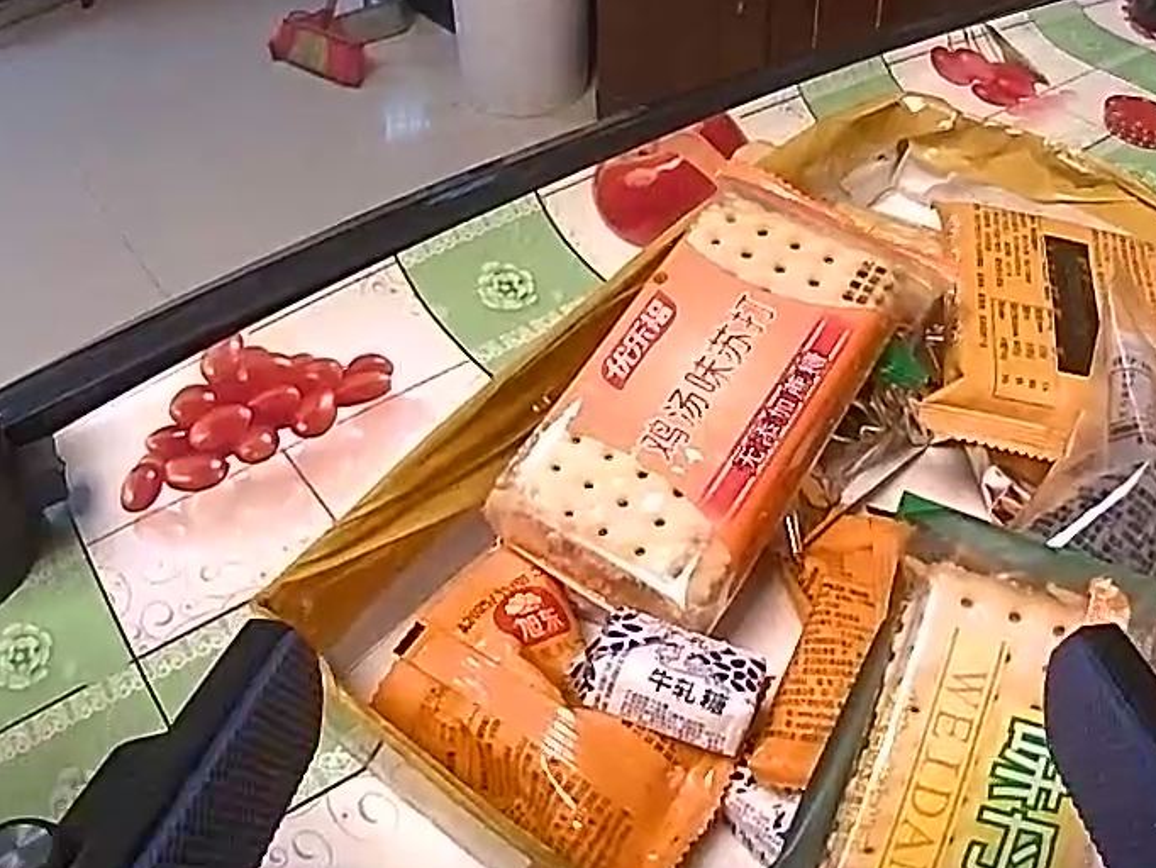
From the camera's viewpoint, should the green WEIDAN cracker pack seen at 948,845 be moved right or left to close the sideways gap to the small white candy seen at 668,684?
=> left
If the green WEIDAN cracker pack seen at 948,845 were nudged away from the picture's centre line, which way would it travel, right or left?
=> right
